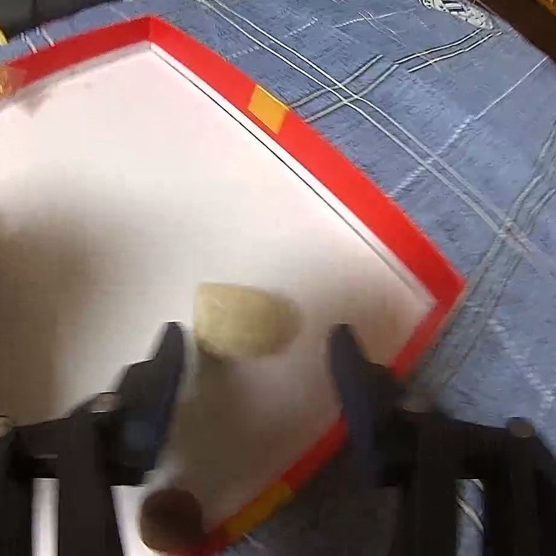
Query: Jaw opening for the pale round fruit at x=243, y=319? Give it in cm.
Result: approximately 2.7 centimetres
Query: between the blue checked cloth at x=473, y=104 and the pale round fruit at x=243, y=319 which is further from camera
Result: the blue checked cloth
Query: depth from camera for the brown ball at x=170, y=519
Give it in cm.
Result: approximately 9.0 centimetres
